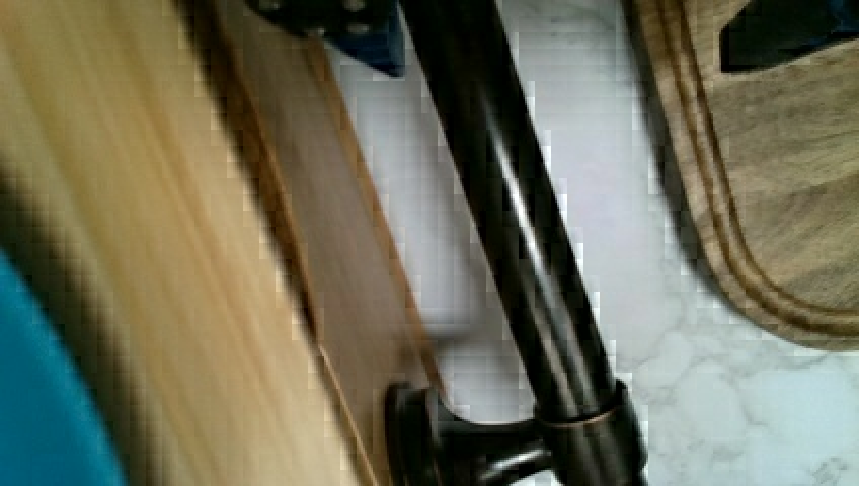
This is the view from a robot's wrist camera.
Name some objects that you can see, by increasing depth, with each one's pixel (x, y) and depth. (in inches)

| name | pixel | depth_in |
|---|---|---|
| blue plastic object | [51, 430] | 4.0 |
| light wooden board | [126, 201] | 4.4 |
| black metal pipe | [462, 49] | 5.5 |
| wooden cutting board | [768, 160] | 8.5 |

